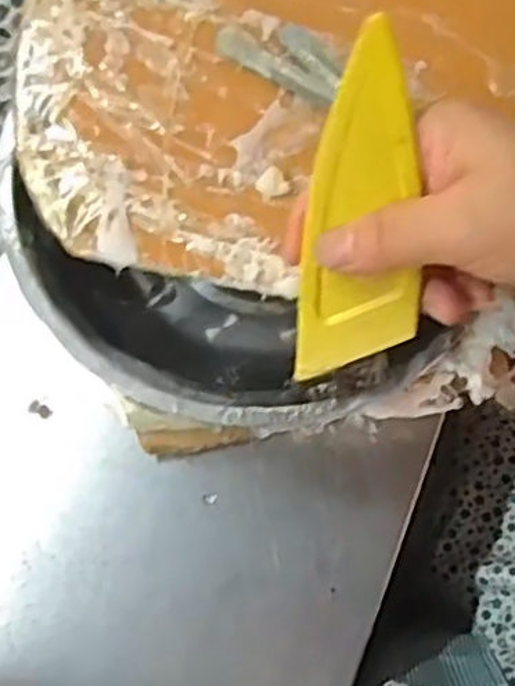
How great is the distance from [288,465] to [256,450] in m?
0.017

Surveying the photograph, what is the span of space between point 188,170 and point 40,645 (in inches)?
8.93

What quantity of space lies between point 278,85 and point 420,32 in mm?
70

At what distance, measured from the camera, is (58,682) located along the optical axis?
15.01 inches

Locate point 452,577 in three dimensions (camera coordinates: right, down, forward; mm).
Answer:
(118, 143, 492)

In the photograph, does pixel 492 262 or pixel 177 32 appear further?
pixel 177 32

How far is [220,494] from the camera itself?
1.327 ft

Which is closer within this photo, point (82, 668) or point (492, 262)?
point (492, 262)

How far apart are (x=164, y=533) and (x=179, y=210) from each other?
0.154 metres

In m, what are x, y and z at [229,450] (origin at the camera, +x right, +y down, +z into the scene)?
(-0.014, 0.053, 0.410)

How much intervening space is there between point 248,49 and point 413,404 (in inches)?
6.98

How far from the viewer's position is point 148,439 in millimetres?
403

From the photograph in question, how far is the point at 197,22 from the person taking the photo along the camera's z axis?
1.264 feet

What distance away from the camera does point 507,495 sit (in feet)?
1.637

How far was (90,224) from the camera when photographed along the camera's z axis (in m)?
0.363

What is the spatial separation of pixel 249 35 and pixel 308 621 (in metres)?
0.275

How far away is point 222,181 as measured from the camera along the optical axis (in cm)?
36.8

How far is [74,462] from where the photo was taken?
1.360ft

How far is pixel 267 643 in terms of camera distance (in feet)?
1.281

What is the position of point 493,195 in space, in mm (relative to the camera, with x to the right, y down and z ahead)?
(78, -48, 268)
